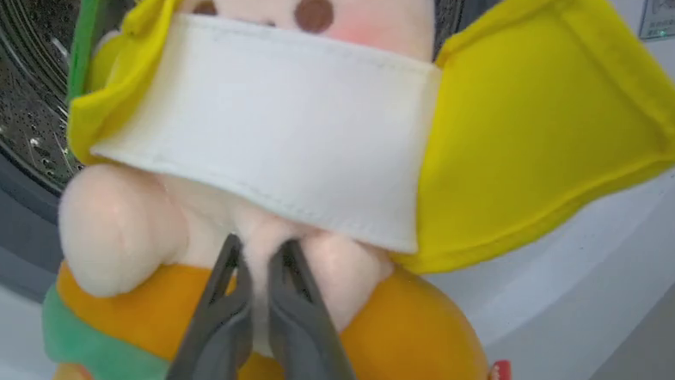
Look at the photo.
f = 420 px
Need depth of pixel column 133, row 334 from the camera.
0.107 metres.
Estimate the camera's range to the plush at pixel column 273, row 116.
0.098 metres.
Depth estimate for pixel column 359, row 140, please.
0.102 metres.
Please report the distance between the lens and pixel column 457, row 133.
0.102 metres.
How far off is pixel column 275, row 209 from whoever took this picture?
0.098 metres.
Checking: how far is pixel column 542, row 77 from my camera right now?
0.091 metres.
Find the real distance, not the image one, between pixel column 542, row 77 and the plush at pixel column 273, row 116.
0.056 metres.
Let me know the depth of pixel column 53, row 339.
0.114 metres.
